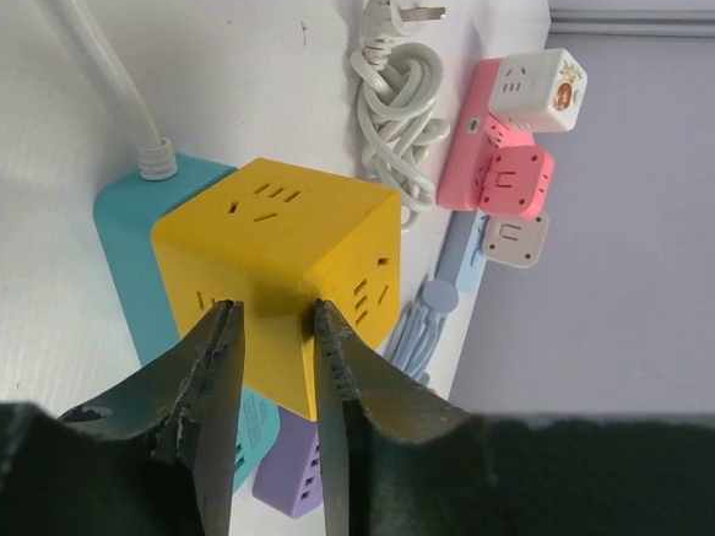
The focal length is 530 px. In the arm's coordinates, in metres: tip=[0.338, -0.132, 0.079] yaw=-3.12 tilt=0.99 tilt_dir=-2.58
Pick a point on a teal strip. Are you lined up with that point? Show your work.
Teal strip: at (128, 255)
Where the gripper would land if lowered vertically: (261, 307)
Offset right in the image ≈ 0.006 m, after correcting for the viewing angle (in raw pixels, the point is left of the landing spot)
Offset up in the image ≈ -0.006 m, after correcting for the viewing angle (in raw pixels, the point is above the landing spot)
Image right, in the arm's axes = (cos(yaw), sin(yaw)) = (cos(-3.12), sin(-3.12)) = (-1.000, -0.022)
Image up, in the arm's axes = (-sin(yaw), cos(yaw)) = (0.022, -1.000)
Move = offset right * image right + offset up * image up = 0.006 * (-1.000, -0.022) + (-0.006) * (0.022, -1.000) = (-0.006, 0.006) m
New position = tip + move = (0.338, -0.132) + (-0.006, 0.006) = (0.332, -0.126) m
Length of the move = sqrt((-0.006)^2 + 0.006^2) = 0.008 m
Lined up (within 0.02 m)? 0.008 < 0.02, so yes
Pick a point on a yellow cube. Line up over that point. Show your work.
Yellow cube: at (281, 242)
Where the gripper would land if lowered vertically: (261, 307)
Offset right in the image ≈ 0.016 m
Offset up in the image ≈ 0.014 m
Image right, in the arm's axes = (cos(yaw), sin(yaw)) = (cos(-3.12), sin(-3.12)) = (-1.000, -0.022)
Image up, in the arm's axes = (-sin(yaw), cos(yaw)) = (0.022, -1.000)
Move = offset right * image right + offset up * image up = 0.016 * (-1.000, -0.022) + 0.014 * (0.022, -1.000) = (-0.016, -0.014) m
New position = tip + move = (0.338, -0.132) + (-0.016, -0.014) = (0.322, -0.146) m
Length of the move = sqrt((-0.016)^2 + (-0.014)^2) = 0.021 m
Lined up before moving (within 0.02 m)? 0.021 >= 0.02, so no
